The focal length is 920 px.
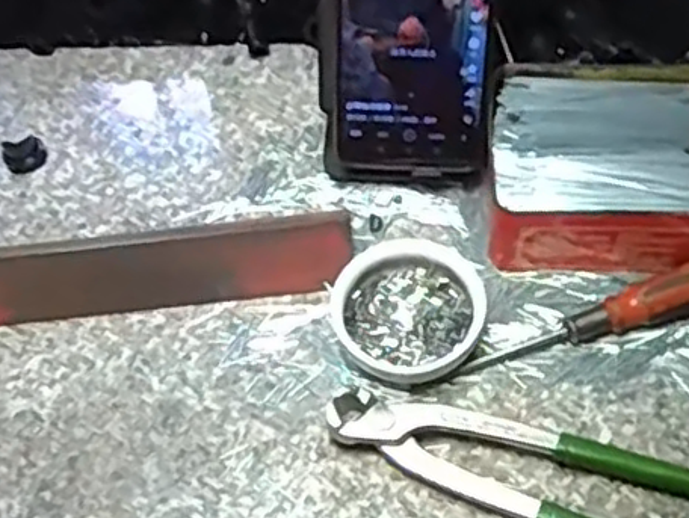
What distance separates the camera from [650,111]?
1.601 ft

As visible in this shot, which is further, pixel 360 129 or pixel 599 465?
pixel 360 129

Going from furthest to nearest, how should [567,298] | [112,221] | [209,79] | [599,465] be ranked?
1. [209,79]
2. [112,221]
3. [567,298]
4. [599,465]

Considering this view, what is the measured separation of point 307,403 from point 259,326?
5.1cm

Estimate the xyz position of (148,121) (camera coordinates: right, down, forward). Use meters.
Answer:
(-0.117, -0.082, 0.563)

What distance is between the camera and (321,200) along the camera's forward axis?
1.690ft

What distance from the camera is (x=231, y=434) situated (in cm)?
43.9

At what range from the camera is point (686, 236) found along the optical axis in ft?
1.459

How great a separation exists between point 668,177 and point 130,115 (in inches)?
12.32

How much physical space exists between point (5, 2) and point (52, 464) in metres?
0.321

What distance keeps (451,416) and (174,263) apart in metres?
0.164

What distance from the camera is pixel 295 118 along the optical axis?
55.4 centimetres

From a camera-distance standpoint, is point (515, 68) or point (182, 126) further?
point (182, 126)

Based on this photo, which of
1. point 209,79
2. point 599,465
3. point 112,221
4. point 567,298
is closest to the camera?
point 599,465

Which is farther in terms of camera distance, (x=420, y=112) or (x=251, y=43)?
(x=251, y=43)

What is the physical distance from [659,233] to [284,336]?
0.628 ft

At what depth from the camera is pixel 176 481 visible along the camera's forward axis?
1.400 ft

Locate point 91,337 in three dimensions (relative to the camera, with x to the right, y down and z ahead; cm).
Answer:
(-13.0, 4.1, 47.7)

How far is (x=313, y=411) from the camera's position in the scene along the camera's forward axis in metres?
0.442

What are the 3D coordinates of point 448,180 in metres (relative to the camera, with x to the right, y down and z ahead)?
(0.057, -0.043, 0.510)

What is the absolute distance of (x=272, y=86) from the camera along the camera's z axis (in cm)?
57.2

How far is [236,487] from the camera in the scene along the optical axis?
424 mm

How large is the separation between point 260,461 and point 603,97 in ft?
0.858
